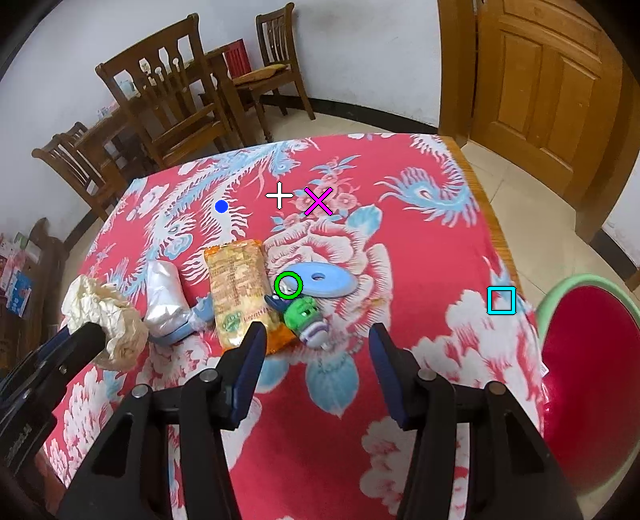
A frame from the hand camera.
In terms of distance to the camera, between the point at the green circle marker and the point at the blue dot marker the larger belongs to the point at the blue dot marker.
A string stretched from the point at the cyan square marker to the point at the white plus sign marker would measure 22 cm.
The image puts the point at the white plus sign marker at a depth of 24 cm.
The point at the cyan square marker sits 13 cm from the camera.
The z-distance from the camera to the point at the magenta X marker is 22 cm.
